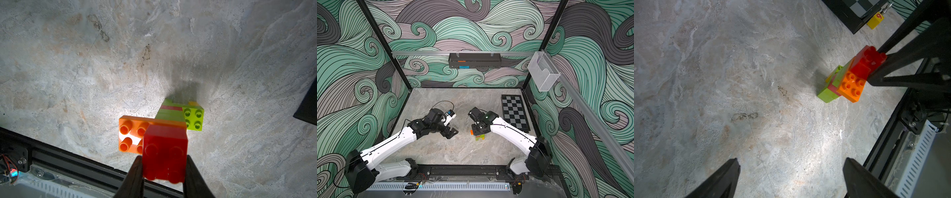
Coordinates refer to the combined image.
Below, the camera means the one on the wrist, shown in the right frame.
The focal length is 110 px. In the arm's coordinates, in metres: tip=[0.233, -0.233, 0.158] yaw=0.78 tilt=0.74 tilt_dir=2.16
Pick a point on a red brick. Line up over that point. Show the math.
Red brick: at (867, 63)
Spot straight below the gripper: (778, 143)
Offset right in the image ≈ 0.111 m
Offset up in the image ≈ 0.109 m
Image right, in the arm's axes = (cos(yaw), sin(yaw)) = (cos(0.78), sin(0.78)) = (0.711, 0.703)
Image up, in the arm's axes = (-sin(yaw), cos(yaw)) = (-0.703, 0.711)
Move = offset right × image right + offset up × image up = 0.111 × (0.711, 0.703) + 0.109 × (-0.703, 0.711) = (0.002, 0.156) m
Goal = tip + move = (0.233, -0.233) + (0.002, 0.156) = (0.235, -0.077) m
Distance to move = √(0.002² + 0.156²) = 0.156 m
Lined up before moving (within 0.02 m)? 0.156 ≥ 0.02, so no
